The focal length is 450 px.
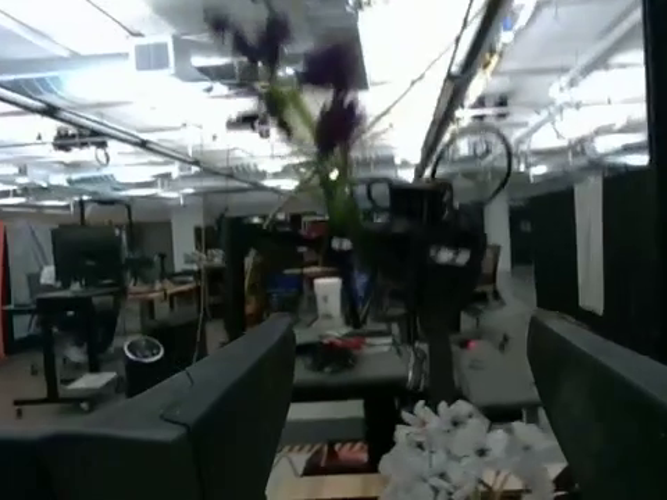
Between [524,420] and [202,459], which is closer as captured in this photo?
[202,459]

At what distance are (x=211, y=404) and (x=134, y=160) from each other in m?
5.477

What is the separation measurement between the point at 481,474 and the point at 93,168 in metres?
5.444

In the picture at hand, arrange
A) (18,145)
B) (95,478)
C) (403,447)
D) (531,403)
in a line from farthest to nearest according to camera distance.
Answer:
(18,145) > (531,403) > (403,447) > (95,478)

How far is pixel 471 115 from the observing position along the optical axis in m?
5.286

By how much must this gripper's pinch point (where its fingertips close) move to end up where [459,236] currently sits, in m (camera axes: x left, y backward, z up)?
(-0.107, -0.335, 0.033)

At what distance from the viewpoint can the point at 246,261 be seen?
1.149 m

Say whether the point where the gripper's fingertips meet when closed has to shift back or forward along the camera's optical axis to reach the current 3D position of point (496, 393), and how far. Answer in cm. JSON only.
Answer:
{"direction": "forward", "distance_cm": 95.7}

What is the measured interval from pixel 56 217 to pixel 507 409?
208.34 inches

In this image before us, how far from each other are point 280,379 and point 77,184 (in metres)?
5.604

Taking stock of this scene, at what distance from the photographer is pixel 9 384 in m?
4.241

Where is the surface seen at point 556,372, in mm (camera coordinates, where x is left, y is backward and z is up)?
(-46, -89, -25)

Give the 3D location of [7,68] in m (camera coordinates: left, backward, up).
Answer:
(2.351, -3.478, 1.315)

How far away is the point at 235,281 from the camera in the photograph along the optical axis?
1.138m

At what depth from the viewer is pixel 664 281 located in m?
0.638

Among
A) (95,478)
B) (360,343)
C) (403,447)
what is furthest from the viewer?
(360,343)

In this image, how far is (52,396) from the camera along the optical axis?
3.773 metres

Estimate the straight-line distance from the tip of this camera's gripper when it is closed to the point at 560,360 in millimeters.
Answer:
34

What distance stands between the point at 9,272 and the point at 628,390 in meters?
6.083

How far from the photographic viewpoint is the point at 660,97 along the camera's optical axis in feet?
2.053

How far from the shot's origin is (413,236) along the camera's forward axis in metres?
0.446

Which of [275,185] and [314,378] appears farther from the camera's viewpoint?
[275,185]

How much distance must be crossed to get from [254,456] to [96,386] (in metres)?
4.282

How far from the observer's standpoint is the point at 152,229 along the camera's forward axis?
4999 mm

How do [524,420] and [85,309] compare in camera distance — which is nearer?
[524,420]

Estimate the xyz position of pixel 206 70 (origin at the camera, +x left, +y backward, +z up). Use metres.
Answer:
(1.002, -3.694, 1.434)

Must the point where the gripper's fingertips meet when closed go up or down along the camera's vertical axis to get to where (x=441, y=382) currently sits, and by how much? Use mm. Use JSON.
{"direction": "down", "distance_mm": 195}
